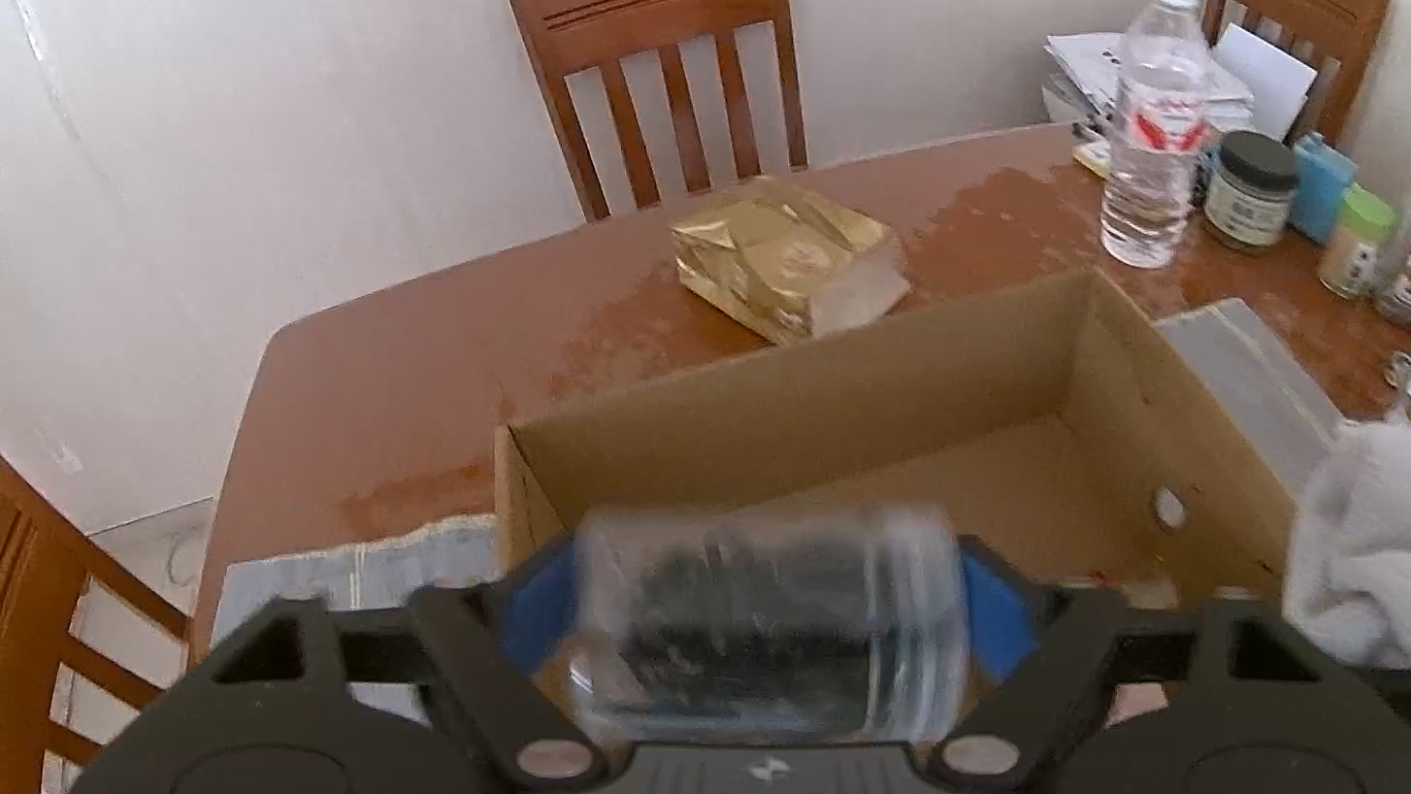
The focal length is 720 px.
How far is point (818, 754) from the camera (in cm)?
6.1
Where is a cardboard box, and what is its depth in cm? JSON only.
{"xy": [1037, 411], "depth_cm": 38.8}
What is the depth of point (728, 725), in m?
0.119
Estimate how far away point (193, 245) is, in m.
0.920
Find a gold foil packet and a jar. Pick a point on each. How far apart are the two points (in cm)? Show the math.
Gold foil packet: pixel (789, 262), depth ≈ 43.0 cm
Jar: pixel (1253, 183), depth ≈ 44.1 cm
Offset in the image plane ≈ 36.0 cm
Depth offset = 44.1 - 43.0 = 1.1 cm
Straight-line distance = √(offset in the image plane² + depth offset²) = √(36.0² + 1.1²) = 36.0 cm
